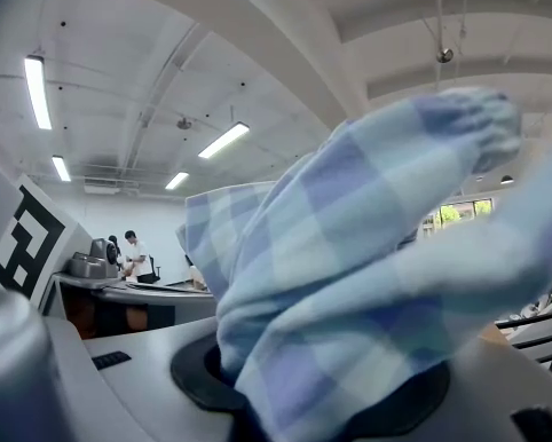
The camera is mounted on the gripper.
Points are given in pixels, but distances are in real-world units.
The estimated distance from the point at [181, 281] to the point at [162, 182] is three hundred one centimetres.
The distance of the point at [265, 176] from the point at [293, 157] is about one hundred forty-three centimetres.
The point at [176, 154] lies at a distance from the point at [411, 84] of about five hundred twenty-seven centimetres.
Measured from the camera, the farther of the point at [162, 182] and the point at [411, 84] is the point at [162, 182].
Comparing the point at [265, 176] and the point at [181, 281], the smaller distance from the camera belongs to the point at [181, 281].
